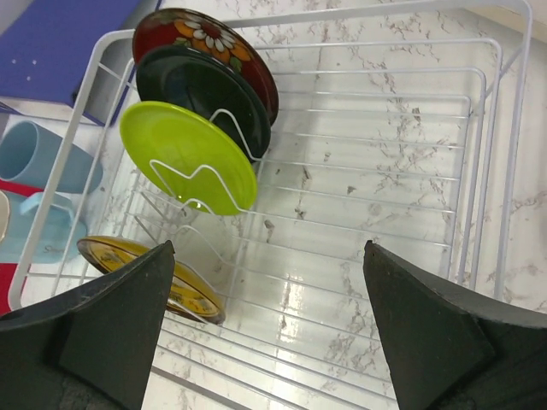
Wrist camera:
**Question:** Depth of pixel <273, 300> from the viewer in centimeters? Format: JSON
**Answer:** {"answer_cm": 34.3}

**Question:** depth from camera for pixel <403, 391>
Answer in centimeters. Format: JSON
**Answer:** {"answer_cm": 10.6}

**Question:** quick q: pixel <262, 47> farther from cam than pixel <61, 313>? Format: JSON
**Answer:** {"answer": true}

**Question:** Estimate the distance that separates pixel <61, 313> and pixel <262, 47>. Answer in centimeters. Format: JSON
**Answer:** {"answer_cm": 42.0}

